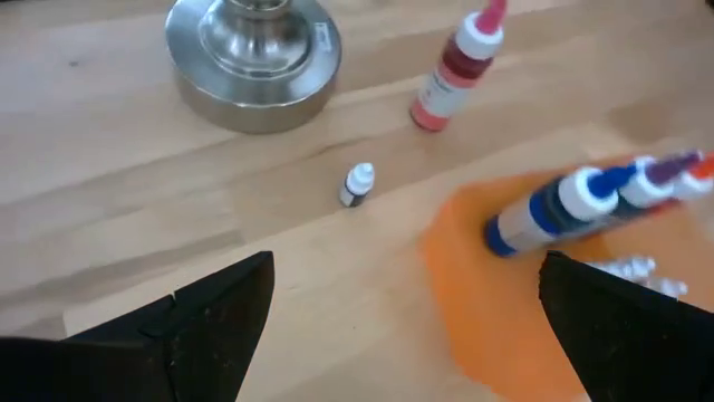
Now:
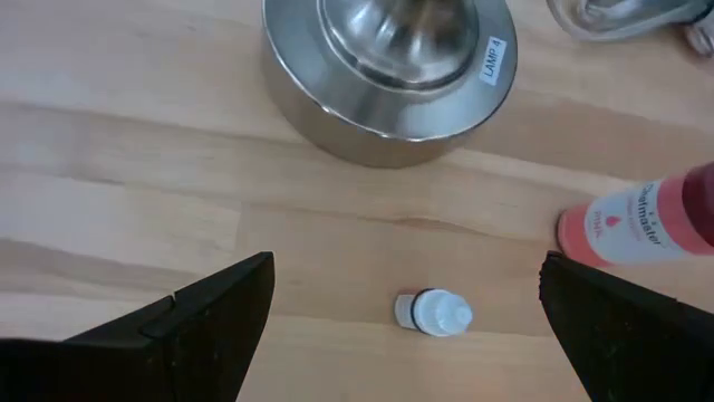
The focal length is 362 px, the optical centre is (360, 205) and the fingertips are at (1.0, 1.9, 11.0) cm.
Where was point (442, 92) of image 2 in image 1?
[304, 66]
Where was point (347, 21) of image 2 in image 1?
[228, 51]
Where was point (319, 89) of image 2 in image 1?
[230, 95]
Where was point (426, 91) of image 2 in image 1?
[294, 70]
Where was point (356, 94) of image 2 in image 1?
[253, 89]
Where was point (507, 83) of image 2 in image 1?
[338, 45]
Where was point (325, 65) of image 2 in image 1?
[226, 80]
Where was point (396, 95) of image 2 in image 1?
[278, 80]
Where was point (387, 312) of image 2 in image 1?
[335, 201]
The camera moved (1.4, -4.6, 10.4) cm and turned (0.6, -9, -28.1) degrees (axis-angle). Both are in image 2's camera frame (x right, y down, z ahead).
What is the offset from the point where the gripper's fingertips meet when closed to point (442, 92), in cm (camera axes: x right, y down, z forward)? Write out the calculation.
Same point in image 1: (304, 66)
Lens distortion: small
With the camera's turn undone = (304, 66) rotated by (-0.6, 9, 28.1) degrees = (430, 74)
Shift in y = 74 - 92 = -18 px
Pixels from centre = 74 - 205 = -131 px
Depth = (focal length × move down - pixels from centre × move ahead) / shift = (362 × (-4.6) - (-131) × 10.4) / (-18) = (-1665.2 - (-1362.4)) / (-18) = -302.8 / (-18) = 16.8 cm
Right of the camera = (x - centre x) × depth / focal length = (442 - 360) × 16.8 / 362 = 3.8 cm
Down from the camera = (y - centre y) × depth / focal length = (92 - 205) × 16.8 / 362 = -5.2 cm
Offset = (right, down, depth) - fingertips = (3.8, -5.2, 16.8) - (1.0, 1.9, 11.0) = (2.8, -7.1, 5.8) cm
Between the fingers? no
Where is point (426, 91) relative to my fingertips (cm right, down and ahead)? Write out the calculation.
Same point in image 1: (294, 70)
Lens distortion: small
With the camera's turn undone = (294, 70) rotated by (-0.6, 9, 28.1) degrees = (419, 73)
Shift in y = 73 - 91 = -18 px
Pixels from centre = 73 - 205 = -132 px
Depth = (focal length × move down - pixels from centre × move ahead) / shift = (362 × (-4.6) - (-132) × 10.4) / (-18) = (-1665.2 - (-1372.8)) / (-18) = -292.4 / (-18) = 16.2 cm
Right of the camera = (x - centre x) × depth / focal length = (426 - 360) × 16.2 / 362 = 3.0 cm
Down from the camera = (y - centre y) × depth / focal length = (91 - 205) × 16.2 / 362 = -5.1 cm
Offset = (right, down, depth) - fingertips = (3.0, -5.1, 16.2) - (1.0, 1.9, 11.0) = (2.0, -7.0, 5.2) cm
Between the fingers? no
